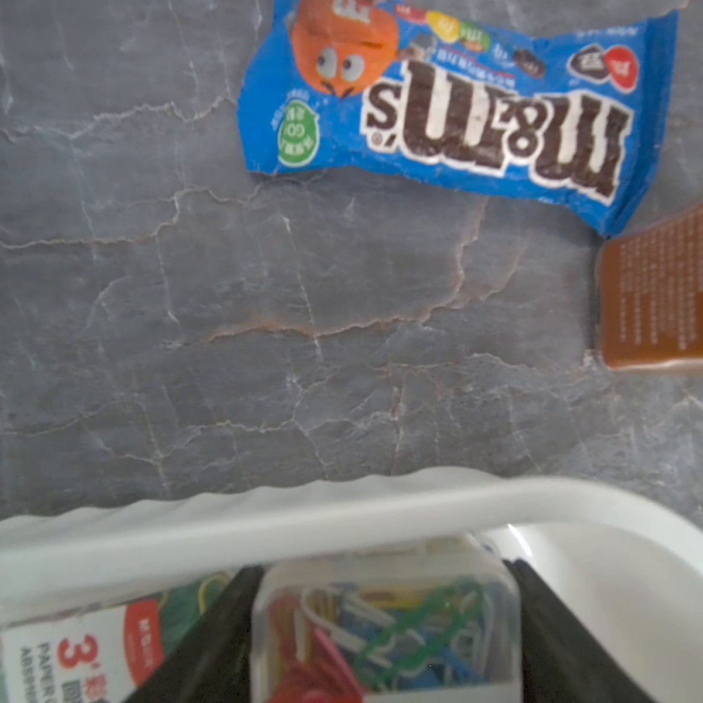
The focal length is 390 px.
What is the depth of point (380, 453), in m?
0.125
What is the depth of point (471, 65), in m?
0.114
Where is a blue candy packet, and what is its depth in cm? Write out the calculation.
Position in the image: (427, 96)
Opposite edges: (248, 68), (664, 127)
Span in the image = √((664 - 248)² + (127 - 68)²) = 420 px
Physical span ≈ 12.9 cm
Depth = focal length × physical span / span in the image = 390 × 12.9 / 420 = 12.0 cm
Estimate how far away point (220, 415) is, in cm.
11.9
